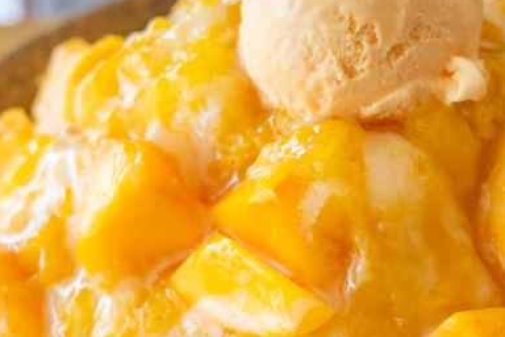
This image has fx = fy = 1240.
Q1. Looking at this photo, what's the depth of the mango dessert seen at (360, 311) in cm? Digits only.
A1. 26.9

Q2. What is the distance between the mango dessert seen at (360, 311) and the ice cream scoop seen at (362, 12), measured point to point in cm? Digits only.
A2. 6.6

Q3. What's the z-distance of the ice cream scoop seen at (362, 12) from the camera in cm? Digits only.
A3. 27.4

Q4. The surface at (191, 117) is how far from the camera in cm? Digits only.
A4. 28.7

